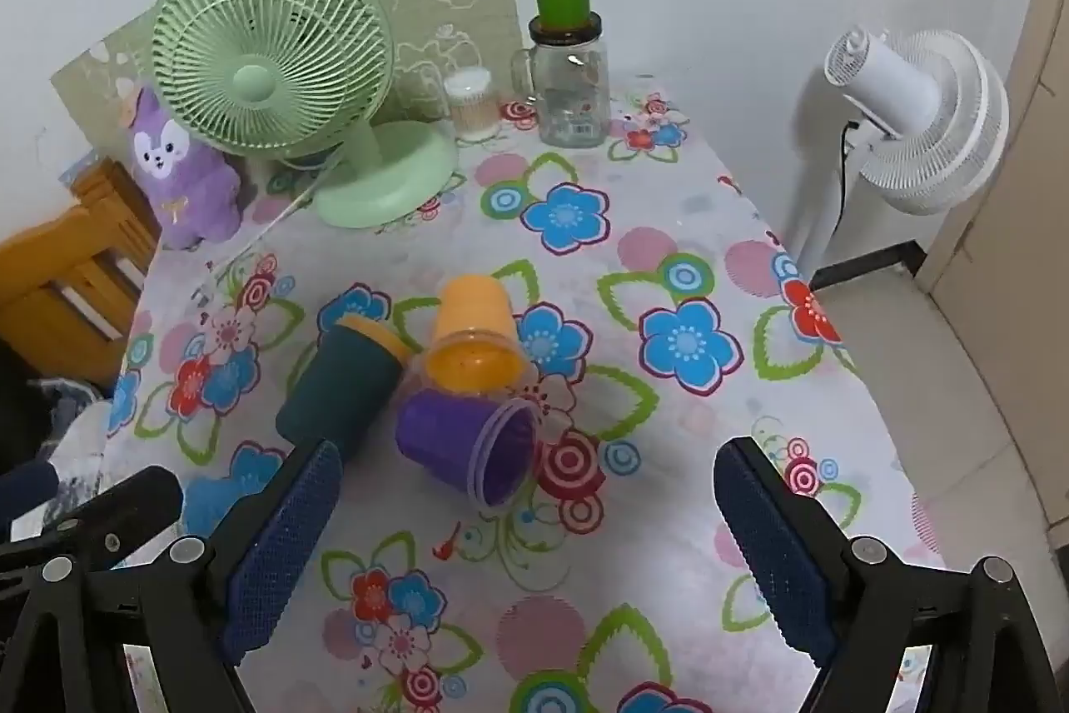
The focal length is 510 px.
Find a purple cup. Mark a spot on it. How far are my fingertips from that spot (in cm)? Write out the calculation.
Where the fingertips would meet: pixel (530, 444), depth ≈ 12.9 cm
Purple cup: pixel (472, 441), depth ≈ 29.5 cm
Ahead = object depth - fingertip depth = 29.5 - 12.9 = 16.6 cm
Right of the fingertips ≈ -3.3 cm
Down from the fingertips ≈ 4.5 cm
Straight-line distance = √(ahead² + right² + down²) = √(16.6² + (-3.3)² + 4.5²) = 17.5 cm
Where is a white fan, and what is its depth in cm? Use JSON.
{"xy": [930, 137], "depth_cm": 49.1}
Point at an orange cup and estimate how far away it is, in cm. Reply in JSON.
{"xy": [477, 356], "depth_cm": 36.4}
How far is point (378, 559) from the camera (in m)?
0.333
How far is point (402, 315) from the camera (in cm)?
47.0
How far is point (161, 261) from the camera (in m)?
0.623
